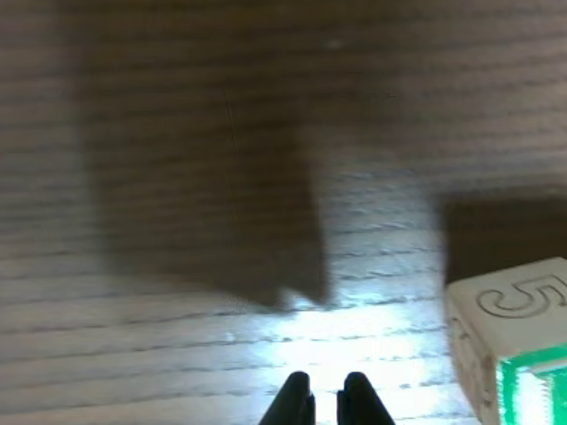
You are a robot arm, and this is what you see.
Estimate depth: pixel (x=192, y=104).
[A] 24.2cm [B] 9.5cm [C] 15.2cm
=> B
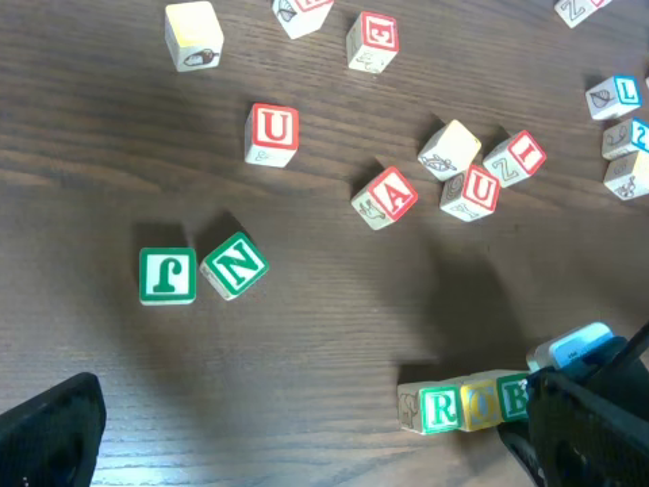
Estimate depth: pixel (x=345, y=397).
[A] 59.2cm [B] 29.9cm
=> B
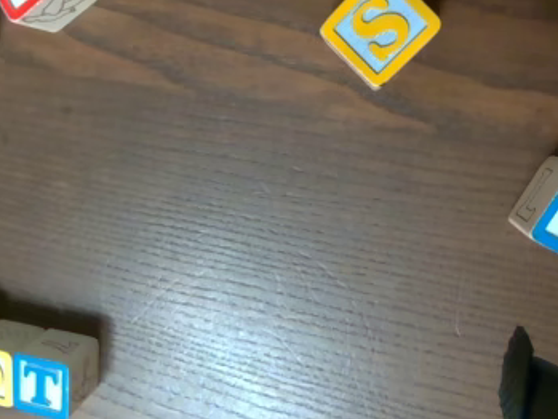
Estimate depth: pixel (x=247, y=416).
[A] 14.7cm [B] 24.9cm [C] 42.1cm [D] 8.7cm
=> B
